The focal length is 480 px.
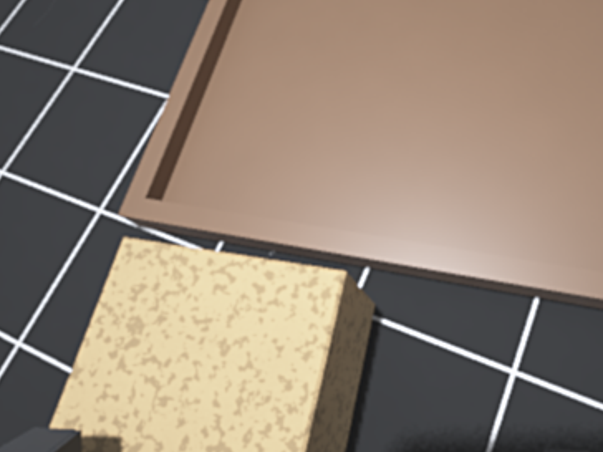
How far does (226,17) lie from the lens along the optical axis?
0.209m

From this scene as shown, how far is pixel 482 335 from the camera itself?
138 millimetres

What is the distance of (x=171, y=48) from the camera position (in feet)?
0.732

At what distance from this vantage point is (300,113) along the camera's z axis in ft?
0.608

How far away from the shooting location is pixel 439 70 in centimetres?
17.3

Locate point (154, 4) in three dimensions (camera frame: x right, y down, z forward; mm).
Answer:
(-65, -102, 237)

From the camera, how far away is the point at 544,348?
0.428 feet

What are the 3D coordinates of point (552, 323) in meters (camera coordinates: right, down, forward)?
(0.076, 0.030, 0.132)

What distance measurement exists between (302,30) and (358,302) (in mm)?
124

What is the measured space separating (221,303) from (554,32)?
0.150m

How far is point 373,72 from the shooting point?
18.2 centimetres

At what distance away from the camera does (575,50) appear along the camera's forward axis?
0.158m

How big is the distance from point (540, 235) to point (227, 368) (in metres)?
0.100

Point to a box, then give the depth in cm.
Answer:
[216, 391], 11.6 cm
